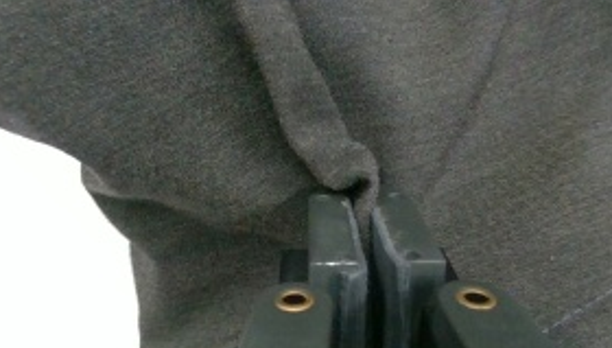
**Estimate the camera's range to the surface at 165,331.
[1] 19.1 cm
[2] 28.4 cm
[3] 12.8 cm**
3

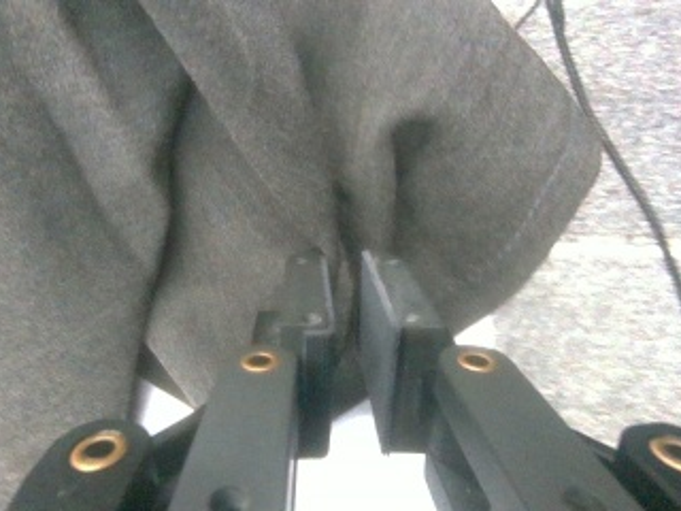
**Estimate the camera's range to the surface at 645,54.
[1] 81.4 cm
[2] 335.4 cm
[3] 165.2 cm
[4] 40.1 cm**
1

